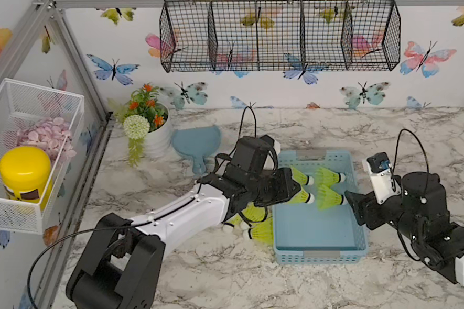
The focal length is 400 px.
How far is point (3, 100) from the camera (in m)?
0.775
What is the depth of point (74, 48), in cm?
105.6
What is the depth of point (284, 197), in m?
0.797
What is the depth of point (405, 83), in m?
1.179
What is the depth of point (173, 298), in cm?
87.8
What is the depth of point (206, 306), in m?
0.868
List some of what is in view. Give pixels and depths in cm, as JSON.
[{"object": "yellow lidded jar", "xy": [24, 171], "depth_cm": 64.1}, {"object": "white pot with artificial plant", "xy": [144, 119], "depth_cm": 101.4}, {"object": "pink flower bundle", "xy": [55, 135], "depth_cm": 70.5}]
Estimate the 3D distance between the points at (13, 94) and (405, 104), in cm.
104.7
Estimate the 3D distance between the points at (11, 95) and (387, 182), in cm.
74.6
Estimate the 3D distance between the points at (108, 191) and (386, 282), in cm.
74.3
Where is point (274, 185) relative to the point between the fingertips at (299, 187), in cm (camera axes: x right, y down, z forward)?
-5.7, -1.2, -10.0
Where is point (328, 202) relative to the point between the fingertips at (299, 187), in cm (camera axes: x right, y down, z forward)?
8.1, 4.7, 9.0
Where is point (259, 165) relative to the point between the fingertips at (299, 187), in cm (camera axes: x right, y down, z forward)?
-8.6, -5.4, -16.0
